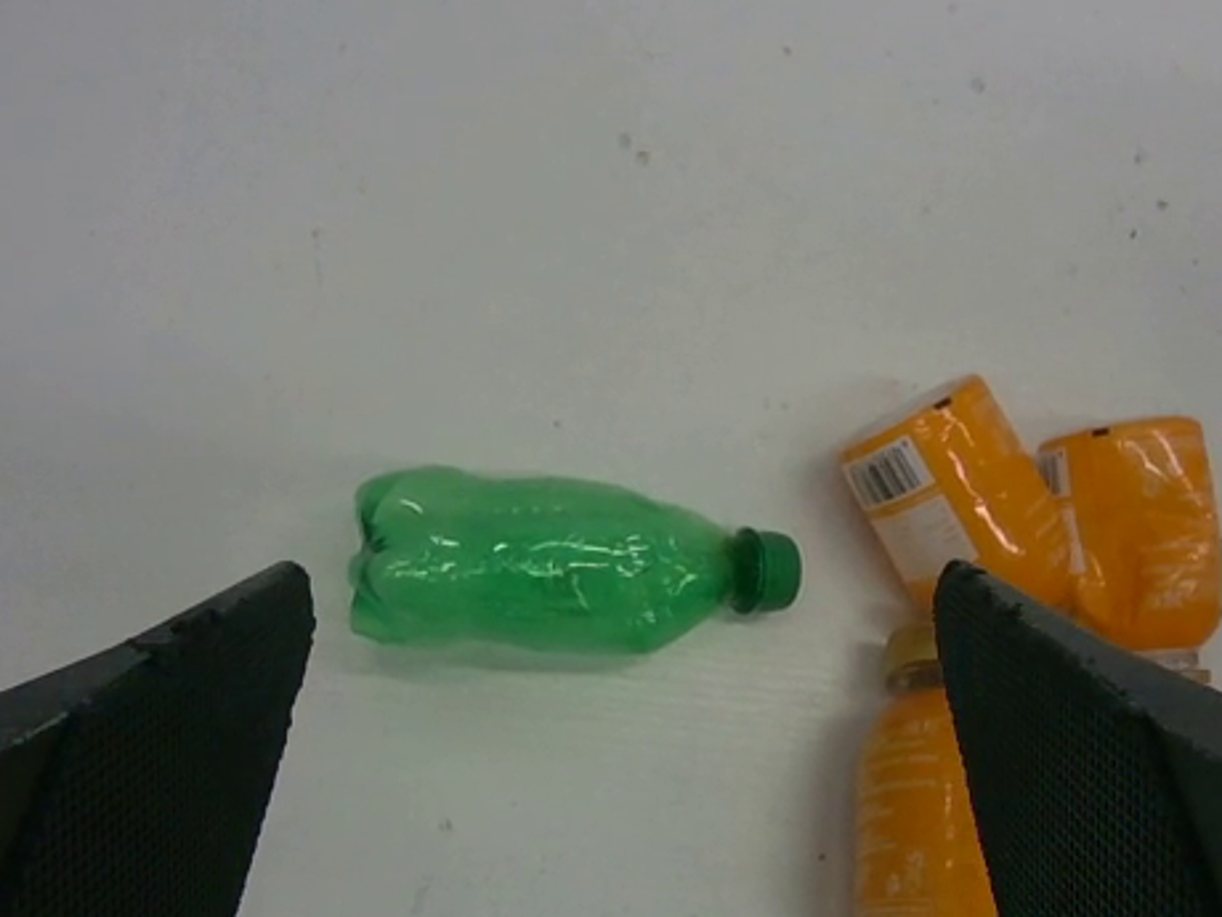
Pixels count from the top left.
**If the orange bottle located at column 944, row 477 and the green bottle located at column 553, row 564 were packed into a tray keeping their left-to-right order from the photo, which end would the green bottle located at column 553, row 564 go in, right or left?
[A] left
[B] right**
[A] left

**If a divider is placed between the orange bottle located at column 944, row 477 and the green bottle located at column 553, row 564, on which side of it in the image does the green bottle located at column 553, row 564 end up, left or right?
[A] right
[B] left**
[B] left

